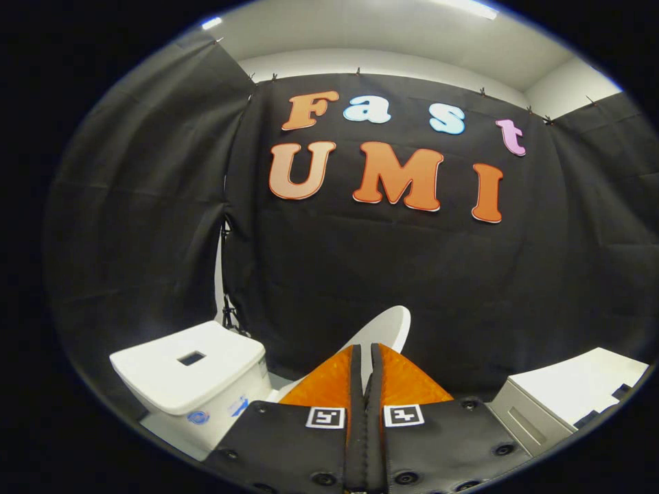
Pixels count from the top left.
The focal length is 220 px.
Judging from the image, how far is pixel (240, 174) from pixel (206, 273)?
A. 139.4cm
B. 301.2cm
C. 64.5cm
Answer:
C
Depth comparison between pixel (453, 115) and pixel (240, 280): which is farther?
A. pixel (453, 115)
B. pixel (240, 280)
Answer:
B
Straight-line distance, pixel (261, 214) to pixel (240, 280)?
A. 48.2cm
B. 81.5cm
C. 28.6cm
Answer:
A
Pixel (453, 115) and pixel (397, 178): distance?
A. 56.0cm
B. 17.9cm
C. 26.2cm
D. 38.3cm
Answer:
A
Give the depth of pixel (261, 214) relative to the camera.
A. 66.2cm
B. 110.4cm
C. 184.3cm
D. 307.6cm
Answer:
B
